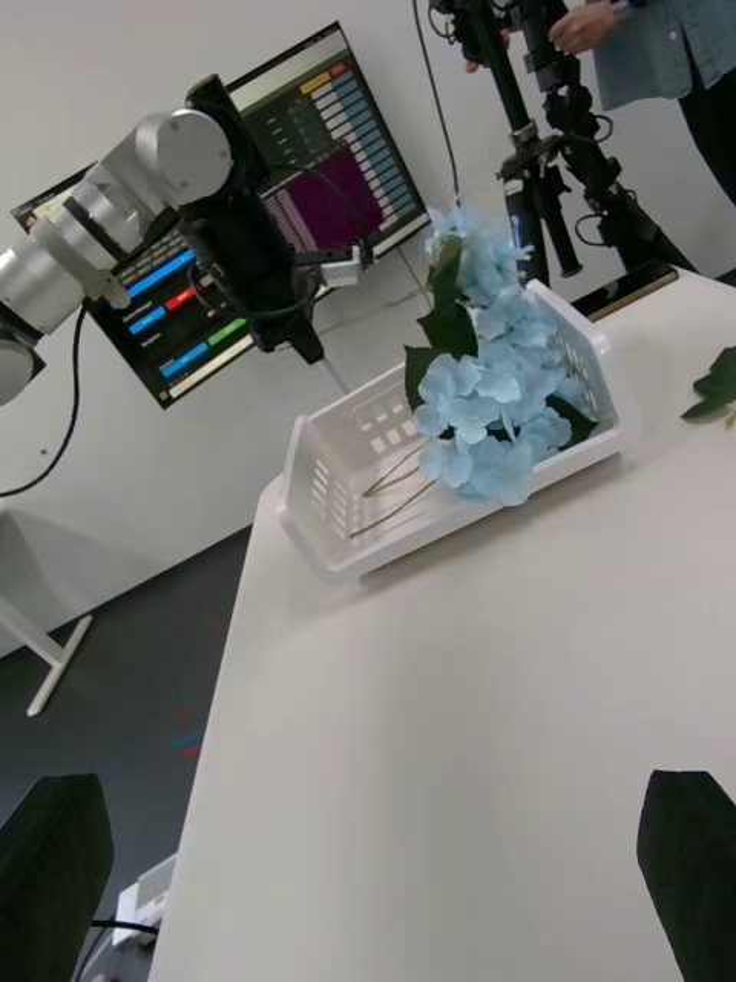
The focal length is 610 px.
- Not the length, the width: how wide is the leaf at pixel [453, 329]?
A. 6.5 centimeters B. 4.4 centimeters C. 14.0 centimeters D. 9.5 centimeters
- B
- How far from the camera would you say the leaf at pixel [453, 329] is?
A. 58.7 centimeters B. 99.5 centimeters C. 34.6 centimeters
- A
